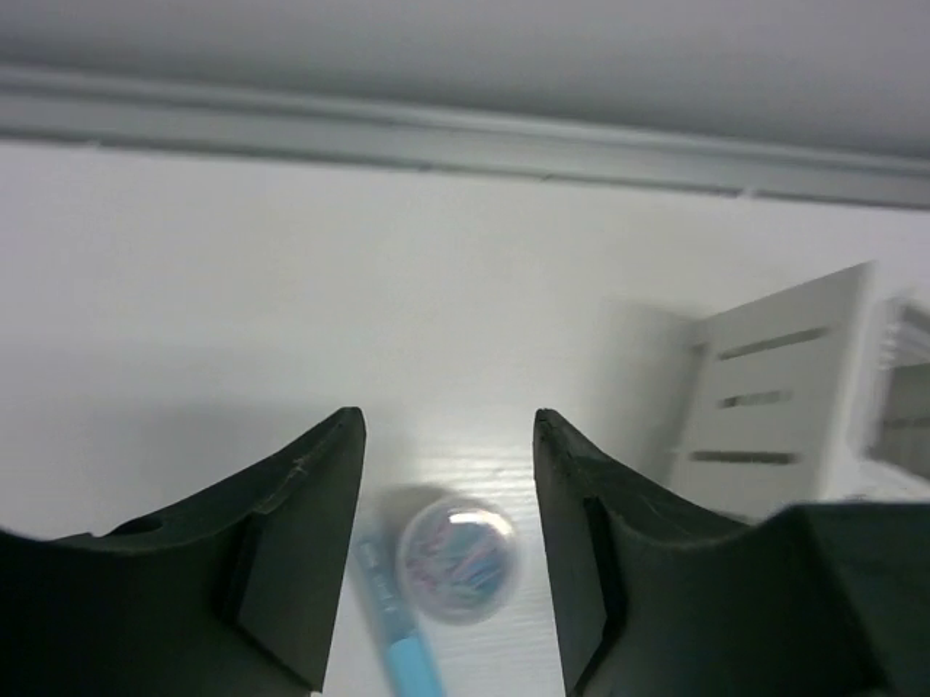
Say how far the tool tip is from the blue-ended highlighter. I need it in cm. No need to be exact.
20 cm.
